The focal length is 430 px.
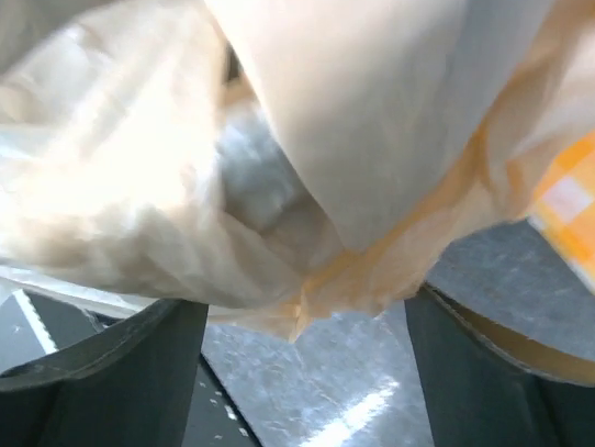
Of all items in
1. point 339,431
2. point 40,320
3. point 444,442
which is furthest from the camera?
point 40,320

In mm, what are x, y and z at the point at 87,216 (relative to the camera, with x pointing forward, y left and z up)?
(86, 42, 1)

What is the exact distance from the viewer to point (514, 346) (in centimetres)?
8.6

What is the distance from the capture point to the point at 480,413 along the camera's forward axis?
85mm

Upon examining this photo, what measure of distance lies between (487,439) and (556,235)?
24.0 centimetres

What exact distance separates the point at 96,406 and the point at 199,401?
310mm

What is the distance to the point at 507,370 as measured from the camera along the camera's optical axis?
0.073m

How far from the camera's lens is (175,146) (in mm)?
84

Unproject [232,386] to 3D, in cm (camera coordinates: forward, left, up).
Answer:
(35.1, 5.3, -13.3)

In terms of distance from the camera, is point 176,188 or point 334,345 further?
point 334,345

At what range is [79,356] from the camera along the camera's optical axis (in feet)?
0.280

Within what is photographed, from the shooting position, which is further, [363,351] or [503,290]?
[363,351]

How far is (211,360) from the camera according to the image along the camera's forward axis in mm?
360

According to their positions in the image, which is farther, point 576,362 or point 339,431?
point 339,431

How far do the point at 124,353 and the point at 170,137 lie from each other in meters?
0.044

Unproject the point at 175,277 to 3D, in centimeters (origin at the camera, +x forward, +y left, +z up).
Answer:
(10.0, 2.8, -1.2)

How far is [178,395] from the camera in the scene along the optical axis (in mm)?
118

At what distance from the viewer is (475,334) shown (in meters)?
0.093

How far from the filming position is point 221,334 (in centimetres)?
35.9

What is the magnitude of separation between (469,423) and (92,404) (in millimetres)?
76

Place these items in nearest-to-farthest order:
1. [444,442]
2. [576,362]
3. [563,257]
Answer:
[576,362] < [444,442] < [563,257]

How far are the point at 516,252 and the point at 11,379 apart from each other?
0.979 ft

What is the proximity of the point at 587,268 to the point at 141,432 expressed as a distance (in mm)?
287
